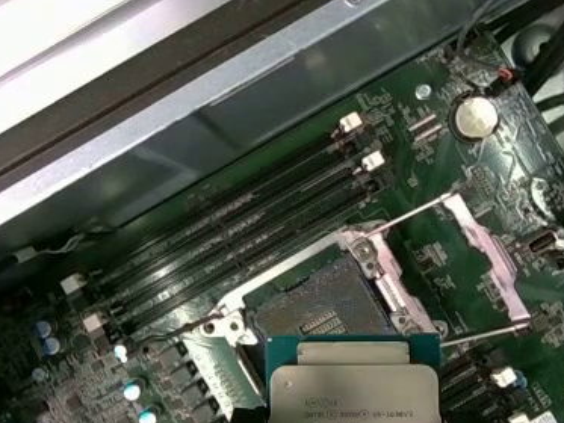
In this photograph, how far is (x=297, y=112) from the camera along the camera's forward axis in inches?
10.47

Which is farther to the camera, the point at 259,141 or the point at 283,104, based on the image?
the point at 259,141

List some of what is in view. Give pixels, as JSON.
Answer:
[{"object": "cpu cover", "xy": [496, 260]}]

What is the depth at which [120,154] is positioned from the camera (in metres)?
0.145

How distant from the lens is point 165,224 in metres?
0.292

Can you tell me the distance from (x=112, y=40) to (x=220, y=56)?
0.188 metres

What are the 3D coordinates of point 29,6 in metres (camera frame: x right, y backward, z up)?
(-0.130, -0.312, 0.105)

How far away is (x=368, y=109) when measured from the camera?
0.941 ft

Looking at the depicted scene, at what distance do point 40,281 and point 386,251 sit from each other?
0.550 feet

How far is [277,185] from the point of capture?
28.8 centimetres

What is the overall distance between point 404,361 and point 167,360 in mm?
162

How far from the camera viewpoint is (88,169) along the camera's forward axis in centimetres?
14.5

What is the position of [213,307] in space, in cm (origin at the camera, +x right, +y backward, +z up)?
(-3.2, -29.0, -4.6)

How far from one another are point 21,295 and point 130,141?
187mm

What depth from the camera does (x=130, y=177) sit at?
231 mm

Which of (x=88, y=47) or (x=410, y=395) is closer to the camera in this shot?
(x=410, y=395)

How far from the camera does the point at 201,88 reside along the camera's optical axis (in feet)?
0.469

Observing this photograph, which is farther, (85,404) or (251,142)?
(85,404)
